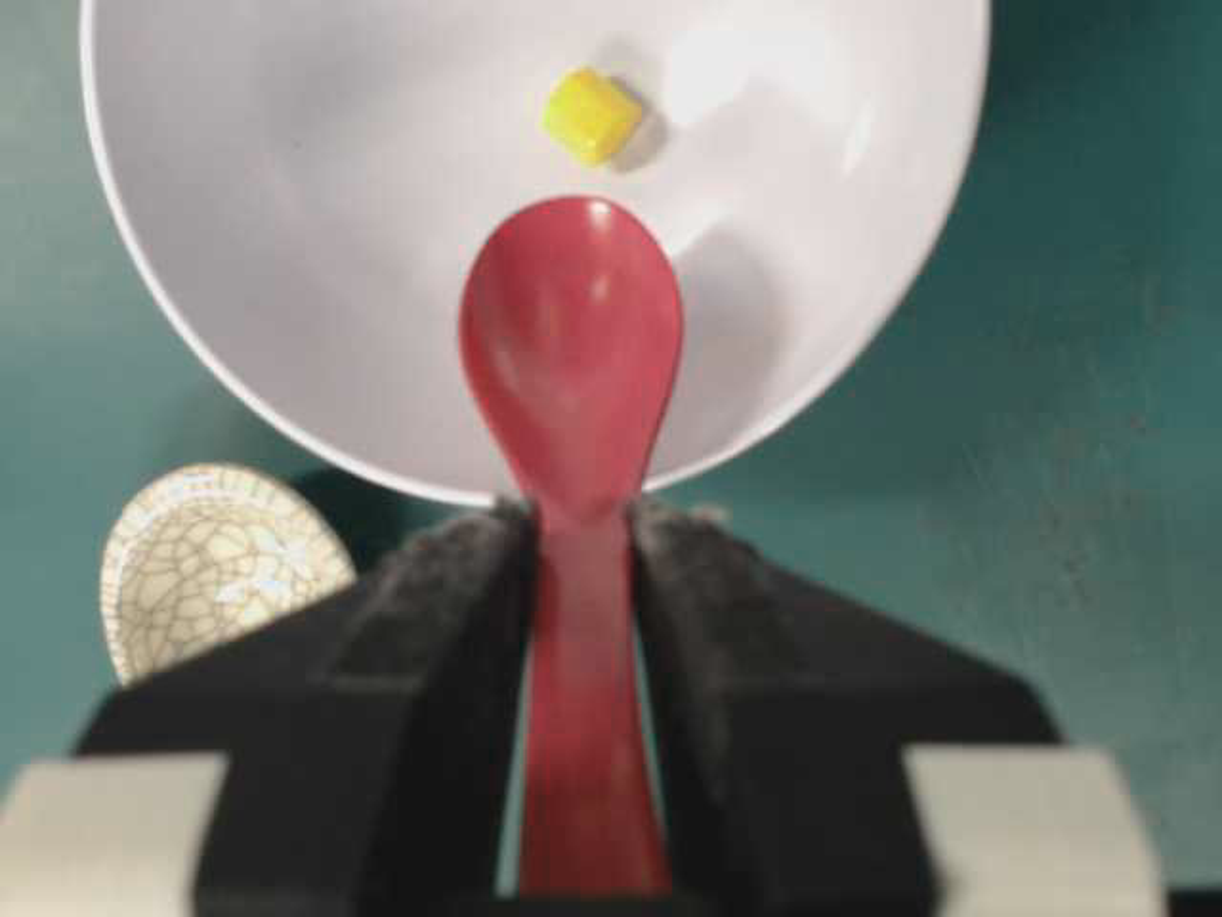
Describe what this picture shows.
A black gripper holds a red spoon over a large white bowl with a small yellow piece inside, and a cream crackle-patterned dish sits to the left on a green surface.
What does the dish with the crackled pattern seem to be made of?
Glazed ceramic
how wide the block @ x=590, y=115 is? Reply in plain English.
1.7cm wide.
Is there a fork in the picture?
No, there is no fork in the picture.
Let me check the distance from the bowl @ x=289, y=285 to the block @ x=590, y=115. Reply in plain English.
approx 6.7cm
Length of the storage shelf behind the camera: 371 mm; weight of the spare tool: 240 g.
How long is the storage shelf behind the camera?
The storage shelf behind the camera is 371 mm long.
